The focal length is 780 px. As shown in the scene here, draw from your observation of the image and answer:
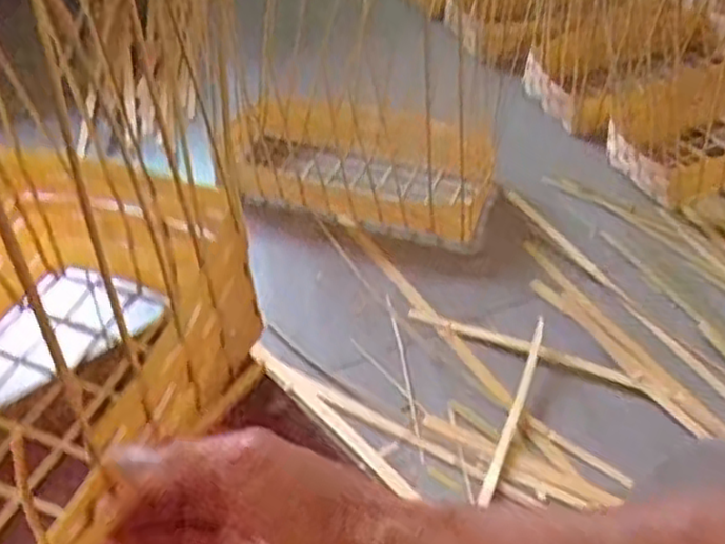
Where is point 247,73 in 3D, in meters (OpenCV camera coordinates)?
(-0.201, -0.348, 1.367)

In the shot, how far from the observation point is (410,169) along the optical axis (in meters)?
1.307

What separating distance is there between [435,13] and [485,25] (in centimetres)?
12.4

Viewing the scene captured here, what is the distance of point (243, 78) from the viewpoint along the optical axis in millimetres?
1371

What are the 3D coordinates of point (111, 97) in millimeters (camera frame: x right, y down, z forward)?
(-461, -320, 1433)

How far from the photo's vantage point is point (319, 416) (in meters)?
0.951

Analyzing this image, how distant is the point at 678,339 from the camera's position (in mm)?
1027

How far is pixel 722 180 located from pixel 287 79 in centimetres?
71.7

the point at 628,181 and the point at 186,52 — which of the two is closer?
the point at 628,181

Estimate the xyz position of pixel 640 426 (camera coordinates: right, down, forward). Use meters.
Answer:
(0.337, 0.188, 0.949)

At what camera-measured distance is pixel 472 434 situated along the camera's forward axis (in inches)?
36.27

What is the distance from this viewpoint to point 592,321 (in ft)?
3.448

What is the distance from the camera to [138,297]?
574 mm

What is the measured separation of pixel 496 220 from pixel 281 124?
1.451 ft

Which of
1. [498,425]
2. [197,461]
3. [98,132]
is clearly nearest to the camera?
[197,461]

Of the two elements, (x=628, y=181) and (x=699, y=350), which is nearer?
(x=699, y=350)

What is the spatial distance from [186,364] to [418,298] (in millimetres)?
688

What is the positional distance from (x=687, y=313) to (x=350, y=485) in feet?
2.845

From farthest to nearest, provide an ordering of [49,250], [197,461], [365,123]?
[365,123] → [49,250] → [197,461]

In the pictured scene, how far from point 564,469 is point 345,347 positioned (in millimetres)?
319

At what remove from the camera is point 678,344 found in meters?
1.022

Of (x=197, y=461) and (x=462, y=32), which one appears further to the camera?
(x=462, y=32)

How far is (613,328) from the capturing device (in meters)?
1.042
